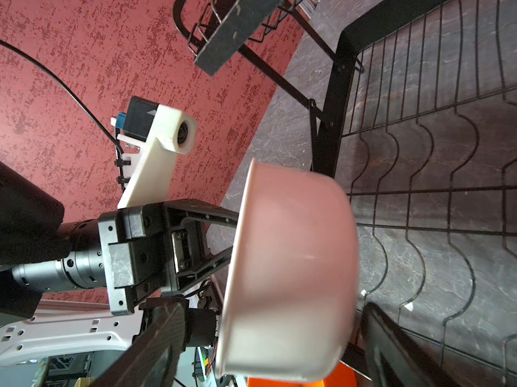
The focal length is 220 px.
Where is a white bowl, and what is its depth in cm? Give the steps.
Position in the image: (291, 291)
Edges: (229, 266), (358, 285)
Span in the image = sqrt((358 - 229)^2 + (285 - 266)^2) = 130 px
Actual span: about 5.1 cm
Distance = focal length * actual span / span in the image = 220 * 5.1 / 130 = 8.6 cm
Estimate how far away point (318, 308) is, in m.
0.084
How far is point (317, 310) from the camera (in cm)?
8.4
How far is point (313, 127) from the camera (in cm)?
29.4
